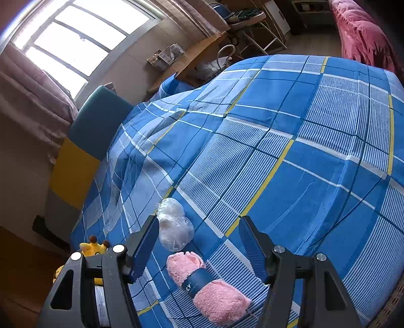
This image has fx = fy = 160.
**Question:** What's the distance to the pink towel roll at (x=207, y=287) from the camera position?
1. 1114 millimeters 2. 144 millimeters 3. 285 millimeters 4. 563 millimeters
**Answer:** 2. 144 millimeters

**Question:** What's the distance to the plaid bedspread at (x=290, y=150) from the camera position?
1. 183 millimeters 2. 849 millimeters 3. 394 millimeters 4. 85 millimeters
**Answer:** 1. 183 millimeters

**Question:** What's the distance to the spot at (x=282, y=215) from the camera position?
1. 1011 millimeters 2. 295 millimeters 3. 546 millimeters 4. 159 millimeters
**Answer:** 4. 159 millimeters

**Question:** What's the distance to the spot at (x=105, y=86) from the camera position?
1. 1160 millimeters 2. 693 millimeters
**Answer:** 2. 693 millimeters

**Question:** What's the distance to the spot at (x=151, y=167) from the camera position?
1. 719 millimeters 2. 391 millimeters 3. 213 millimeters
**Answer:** 2. 391 millimeters

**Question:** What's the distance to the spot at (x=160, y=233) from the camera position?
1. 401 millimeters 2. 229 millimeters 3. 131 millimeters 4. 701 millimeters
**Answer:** 2. 229 millimeters

